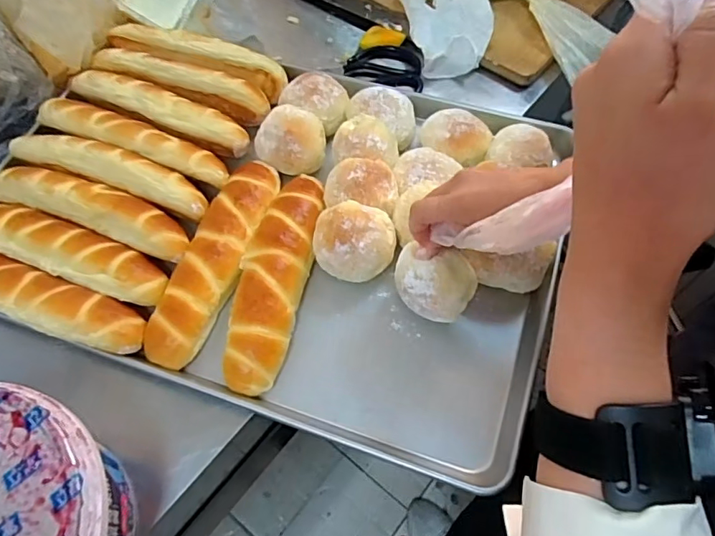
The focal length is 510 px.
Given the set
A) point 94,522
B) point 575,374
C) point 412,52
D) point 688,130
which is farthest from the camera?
point 412,52

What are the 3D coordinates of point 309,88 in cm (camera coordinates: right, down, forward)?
(-5.4, -20.3, 58.1)

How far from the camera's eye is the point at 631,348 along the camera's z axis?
0.600 feet

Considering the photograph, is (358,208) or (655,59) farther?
(358,208)

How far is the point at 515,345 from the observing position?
479 millimetres

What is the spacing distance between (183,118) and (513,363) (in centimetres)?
42.3

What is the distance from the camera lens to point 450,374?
47.4cm

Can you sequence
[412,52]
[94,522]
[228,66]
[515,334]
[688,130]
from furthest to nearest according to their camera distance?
1. [412,52]
2. [228,66]
3. [515,334]
4. [94,522]
5. [688,130]

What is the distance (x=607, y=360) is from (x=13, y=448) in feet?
1.216

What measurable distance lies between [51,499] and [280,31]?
60.3cm

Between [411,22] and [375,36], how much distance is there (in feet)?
0.163

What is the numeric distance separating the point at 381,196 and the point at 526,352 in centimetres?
20.5

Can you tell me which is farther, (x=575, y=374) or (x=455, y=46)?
(x=455, y=46)

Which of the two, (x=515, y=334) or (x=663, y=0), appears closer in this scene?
(x=663, y=0)

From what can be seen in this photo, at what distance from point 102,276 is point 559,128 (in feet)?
1.628

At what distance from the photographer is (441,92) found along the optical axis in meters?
0.646

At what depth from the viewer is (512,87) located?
25.22 inches

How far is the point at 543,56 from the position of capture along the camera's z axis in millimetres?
640

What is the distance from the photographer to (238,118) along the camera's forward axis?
605 millimetres

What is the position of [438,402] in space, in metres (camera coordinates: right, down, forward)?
(0.073, 0.121, 0.463)

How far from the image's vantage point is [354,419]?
17.74 inches

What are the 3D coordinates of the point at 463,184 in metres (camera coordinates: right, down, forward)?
(0.082, -0.064, 0.395)

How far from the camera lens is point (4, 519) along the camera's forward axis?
329 millimetres
